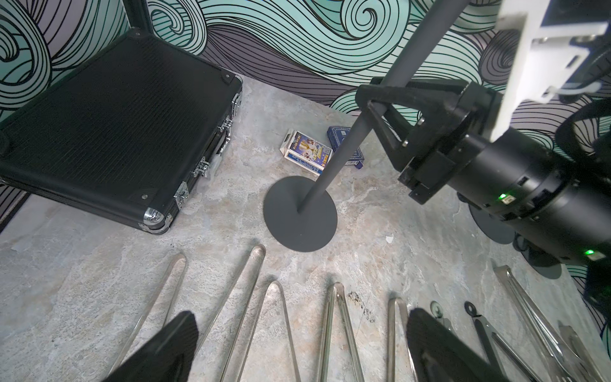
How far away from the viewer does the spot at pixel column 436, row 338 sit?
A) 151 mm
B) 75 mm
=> B
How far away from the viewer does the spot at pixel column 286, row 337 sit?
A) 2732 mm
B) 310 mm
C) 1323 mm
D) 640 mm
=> B
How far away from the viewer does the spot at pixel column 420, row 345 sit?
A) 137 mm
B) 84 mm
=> B
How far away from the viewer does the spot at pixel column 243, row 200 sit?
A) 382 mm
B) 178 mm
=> A
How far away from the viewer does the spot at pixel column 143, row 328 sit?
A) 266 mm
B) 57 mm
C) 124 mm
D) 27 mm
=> A
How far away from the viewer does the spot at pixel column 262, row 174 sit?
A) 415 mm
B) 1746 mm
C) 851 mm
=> A
